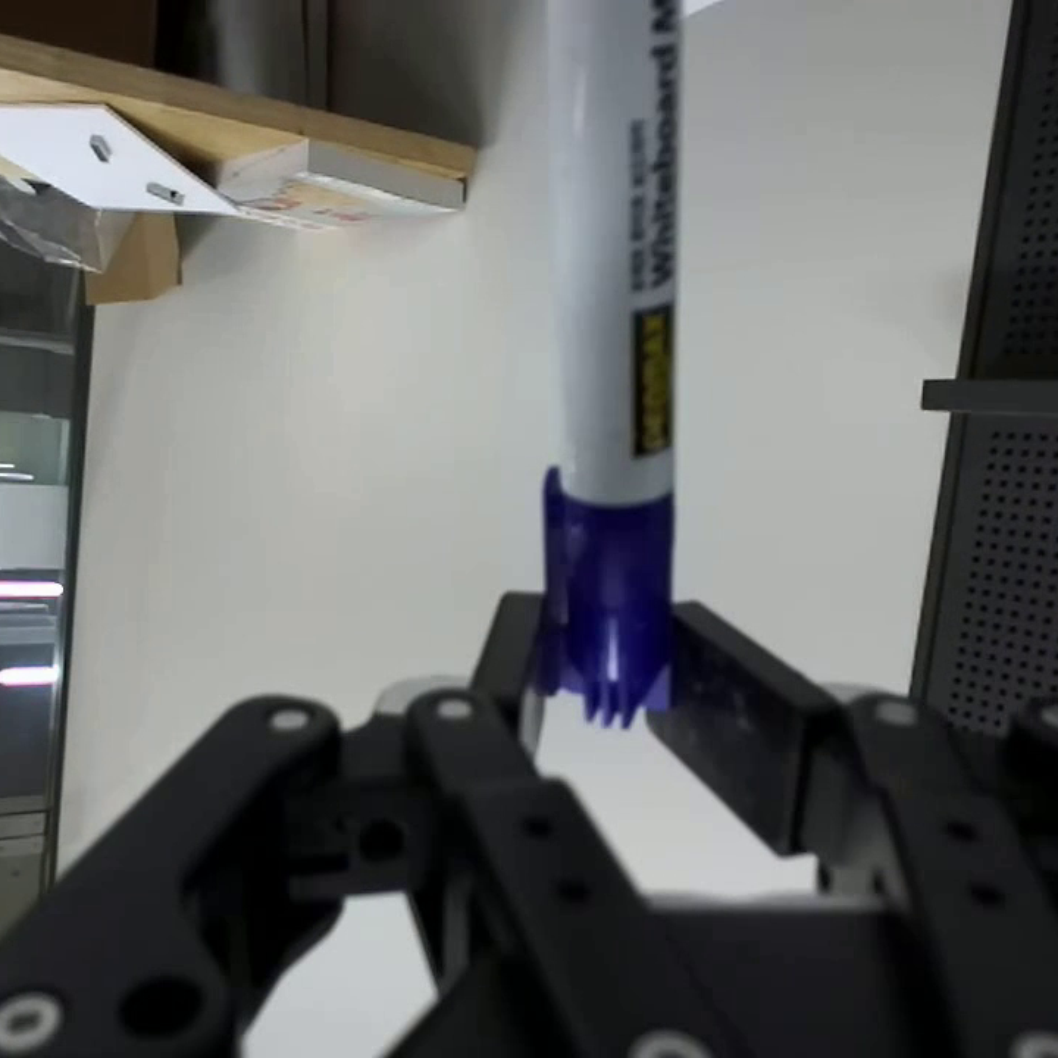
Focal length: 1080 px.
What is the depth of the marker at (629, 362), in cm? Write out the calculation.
True size: about 1.4 cm
Endpoints: (562, 362), (675, 363)
Size in pixels = sqrt((675 - 562)^2 + (363 - 362)^2) = 113 px
Depth = focal length * true size / size in pixels = 1080 * 1.4 / 113 = 13.4 cm
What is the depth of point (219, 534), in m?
1.895
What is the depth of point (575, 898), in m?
0.088
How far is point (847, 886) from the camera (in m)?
0.091
